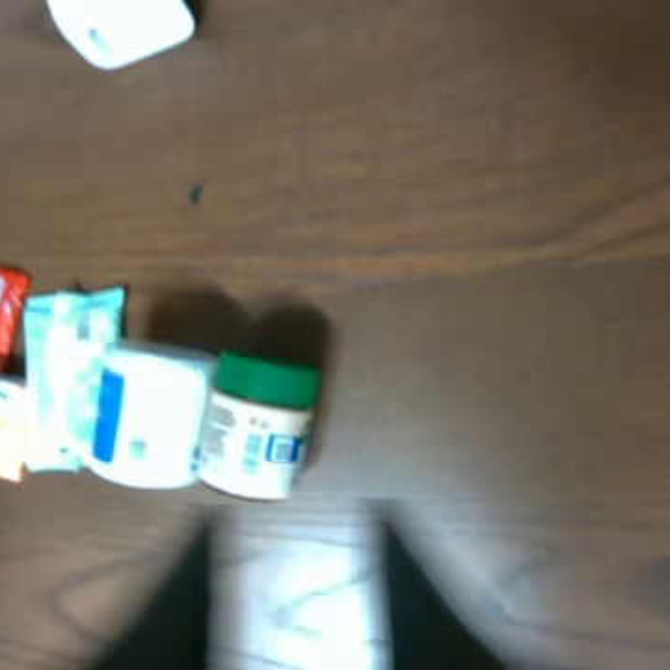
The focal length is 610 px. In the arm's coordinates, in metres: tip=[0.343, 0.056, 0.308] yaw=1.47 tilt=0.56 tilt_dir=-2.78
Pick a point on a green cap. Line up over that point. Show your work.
Green cap: pixel (268, 382)
Going straight down, the gripper lands at: (418, 416)
Gap right in the picture ≈ -0.084 m
Gap up in the picture ≈ 0.023 m
Picture right, in the arm's axes = (cos(yaw), sin(yaw)) = (cos(1.47), sin(1.47)) = (0.101, 0.995)
Picture up, in the arm's axes = (-sin(yaw), cos(yaw)) = (-0.995, 0.101)
Move = gap right × picture right + gap up × picture up = -0.084 × (0.101, 0.995) + 0.023 × (-0.995, 0.101) = (-0.031, -0.081) m
Target = tip + move = (0.343, 0.056) + (-0.031, -0.081) = (0.312, -0.025) m
Length of the move = √((-0.031)² + (-0.081)²) = 0.087 m
Lined up already (within 0.02 m)? 0.087 ≥ 0.02, so no
